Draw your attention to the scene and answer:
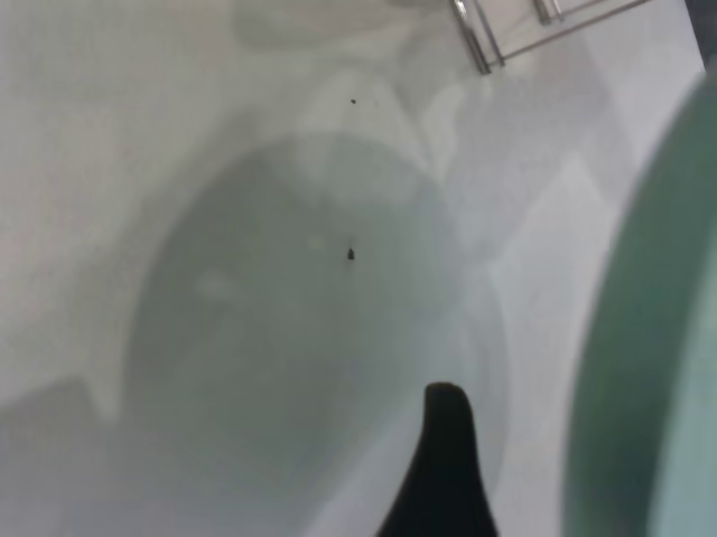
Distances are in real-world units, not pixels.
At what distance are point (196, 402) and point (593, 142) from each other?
1.134ft

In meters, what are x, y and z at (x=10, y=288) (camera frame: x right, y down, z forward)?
(-0.094, 0.003, 0.183)

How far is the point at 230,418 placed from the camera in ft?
0.749

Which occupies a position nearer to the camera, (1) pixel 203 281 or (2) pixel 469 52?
(1) pixel 203 281

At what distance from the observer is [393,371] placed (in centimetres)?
29.0

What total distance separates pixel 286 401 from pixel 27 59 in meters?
0.135

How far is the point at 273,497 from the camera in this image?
0.782 feet

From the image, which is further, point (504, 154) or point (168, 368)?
point (504, 154)

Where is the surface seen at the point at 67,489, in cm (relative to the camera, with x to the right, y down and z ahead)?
(-8.1, 5.8, 18.8)

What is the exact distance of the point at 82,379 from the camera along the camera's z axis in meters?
0.194

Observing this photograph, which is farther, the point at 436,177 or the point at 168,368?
the point at 436,177

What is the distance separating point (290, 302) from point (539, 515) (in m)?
0.199

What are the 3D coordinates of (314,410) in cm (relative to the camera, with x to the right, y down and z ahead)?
(-1.9, 5.0, 25.5)

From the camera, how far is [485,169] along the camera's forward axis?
1.184 ft

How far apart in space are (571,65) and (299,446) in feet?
1.076

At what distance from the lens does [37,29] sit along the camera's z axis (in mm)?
195

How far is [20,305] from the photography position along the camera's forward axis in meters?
0.184

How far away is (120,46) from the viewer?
214 millimetres

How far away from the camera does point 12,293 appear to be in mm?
183

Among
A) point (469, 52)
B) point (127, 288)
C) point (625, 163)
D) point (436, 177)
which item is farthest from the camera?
point (625, 163)

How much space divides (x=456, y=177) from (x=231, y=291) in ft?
0.492

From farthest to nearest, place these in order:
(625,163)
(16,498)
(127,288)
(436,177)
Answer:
(625,163) > (436,177) > (127,288) > (16,498)

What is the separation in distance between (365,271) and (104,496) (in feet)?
0.432
